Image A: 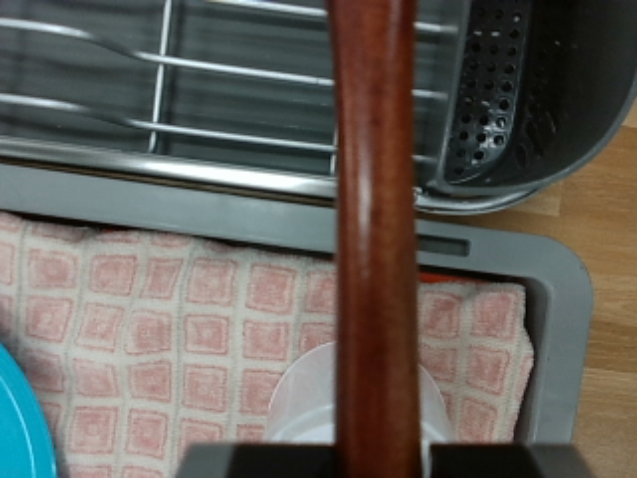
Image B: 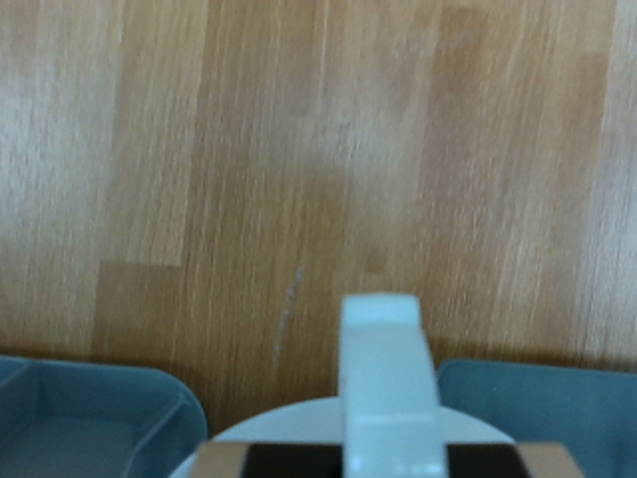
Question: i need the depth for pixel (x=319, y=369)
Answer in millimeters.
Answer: 224

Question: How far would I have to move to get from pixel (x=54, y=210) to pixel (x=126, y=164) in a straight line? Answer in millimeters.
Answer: 29

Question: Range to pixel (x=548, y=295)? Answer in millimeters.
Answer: 232

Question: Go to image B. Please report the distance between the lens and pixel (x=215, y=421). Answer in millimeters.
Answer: 222

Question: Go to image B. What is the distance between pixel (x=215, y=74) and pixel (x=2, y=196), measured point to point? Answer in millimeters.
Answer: 83

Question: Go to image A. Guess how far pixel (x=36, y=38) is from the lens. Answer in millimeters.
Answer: 301

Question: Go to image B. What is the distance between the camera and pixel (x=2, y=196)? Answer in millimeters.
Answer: 208

